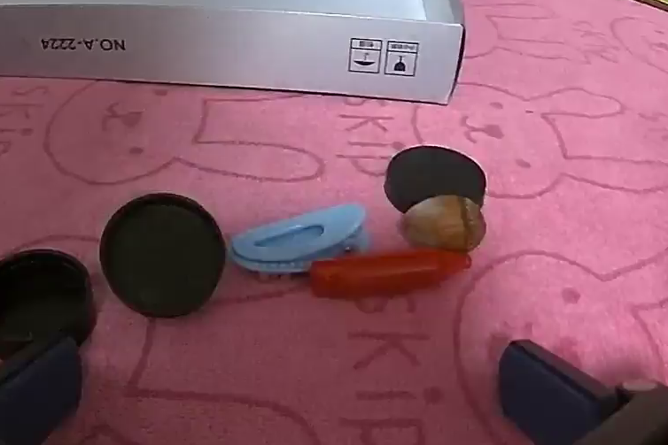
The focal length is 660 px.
If a text caption were centered exactly between the black disc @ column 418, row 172 and the binder clip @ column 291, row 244, on which side of the caption would the black disc be: left or right?

Right.

Suppose the black disc slid a tiny bit left within the picture. Would its on-screen distance from the binder clip grow?

No.

